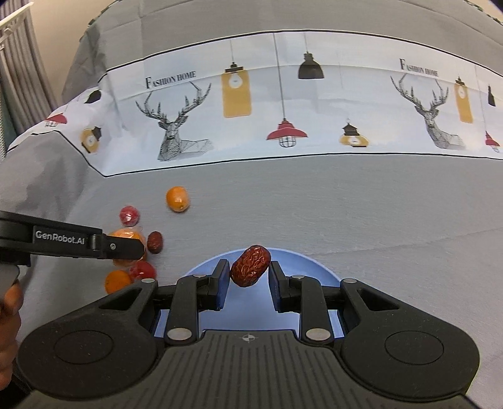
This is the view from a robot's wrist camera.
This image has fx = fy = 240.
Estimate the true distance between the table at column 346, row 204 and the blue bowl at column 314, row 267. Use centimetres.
13.0
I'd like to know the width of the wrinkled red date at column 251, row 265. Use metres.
0.018
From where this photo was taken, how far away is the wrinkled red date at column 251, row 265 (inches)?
5.7
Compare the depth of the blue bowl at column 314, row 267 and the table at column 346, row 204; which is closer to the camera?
blue bowl
